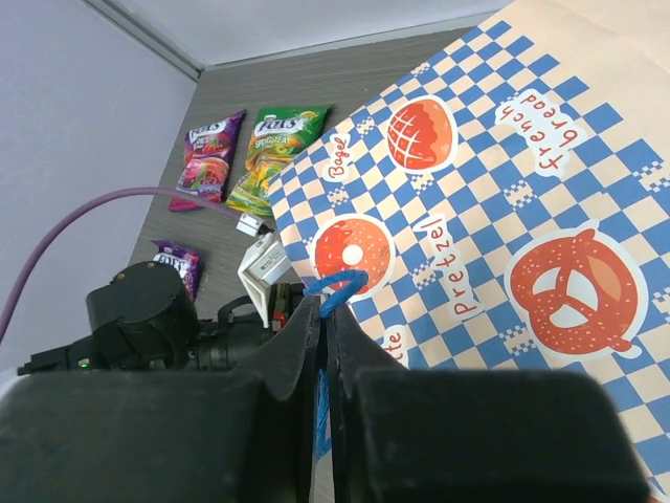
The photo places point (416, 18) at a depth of 500 millimetres.
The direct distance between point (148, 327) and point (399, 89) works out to 225 millimetres.
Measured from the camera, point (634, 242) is 171 millimetres away.
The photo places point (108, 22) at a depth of 704 millimetres.
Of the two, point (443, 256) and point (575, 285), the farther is point (443, 256).
